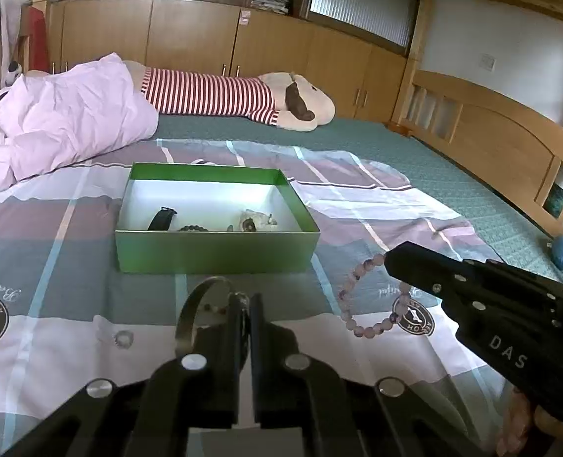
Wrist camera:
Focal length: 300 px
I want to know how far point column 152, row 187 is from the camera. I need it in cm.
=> ~50.5 cm.
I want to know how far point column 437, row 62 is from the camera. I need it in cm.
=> ~138.8 cm.
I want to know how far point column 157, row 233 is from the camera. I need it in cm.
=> ~34.1 cm.
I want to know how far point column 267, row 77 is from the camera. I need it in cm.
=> ~116.6 cm.
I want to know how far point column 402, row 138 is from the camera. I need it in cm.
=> ~152.8 cm.
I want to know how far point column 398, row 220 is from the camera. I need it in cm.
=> ~67.6 cm.
